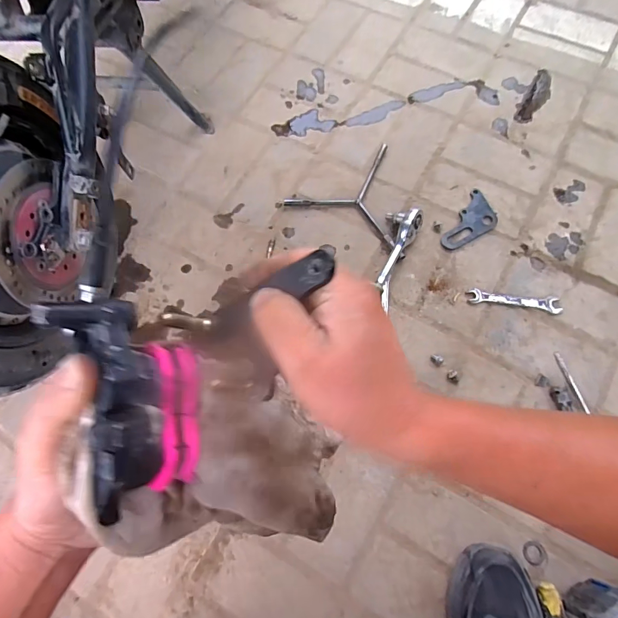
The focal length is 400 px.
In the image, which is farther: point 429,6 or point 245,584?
point 429,6

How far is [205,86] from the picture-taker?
0.832 m

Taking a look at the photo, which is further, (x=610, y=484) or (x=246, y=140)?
(x=246, y=140)

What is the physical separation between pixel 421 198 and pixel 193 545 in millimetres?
675

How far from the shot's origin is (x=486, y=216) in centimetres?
70.1

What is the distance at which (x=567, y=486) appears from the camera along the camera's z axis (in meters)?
0.187

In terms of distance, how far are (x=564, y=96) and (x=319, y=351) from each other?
0.890 meters

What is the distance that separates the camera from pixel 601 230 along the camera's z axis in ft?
2.269

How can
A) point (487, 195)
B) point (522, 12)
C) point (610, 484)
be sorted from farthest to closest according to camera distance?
point (522, 12), point (487, 195), point (610, 484)

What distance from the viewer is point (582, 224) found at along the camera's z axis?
0.696 meters

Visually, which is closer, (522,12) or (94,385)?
(94,385)

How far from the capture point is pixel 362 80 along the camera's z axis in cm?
82.4

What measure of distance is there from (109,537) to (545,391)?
0.618 meters

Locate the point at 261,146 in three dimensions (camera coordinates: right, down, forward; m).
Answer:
(-0.093, -0.321, 0.778)

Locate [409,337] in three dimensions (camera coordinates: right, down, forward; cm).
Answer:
(16.4, 4.5, 64.2)

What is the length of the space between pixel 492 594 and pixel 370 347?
485 millimetres

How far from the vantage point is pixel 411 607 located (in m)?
0.526

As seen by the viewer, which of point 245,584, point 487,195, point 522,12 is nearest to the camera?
point 245,584

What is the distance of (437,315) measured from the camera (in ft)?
2.146

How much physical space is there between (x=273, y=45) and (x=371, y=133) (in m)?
0.325

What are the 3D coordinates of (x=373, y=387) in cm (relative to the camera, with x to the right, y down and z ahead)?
(3.1, 3.8, 19.0)

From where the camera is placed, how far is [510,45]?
83.1 cm

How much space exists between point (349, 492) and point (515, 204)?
56.8 centimetres
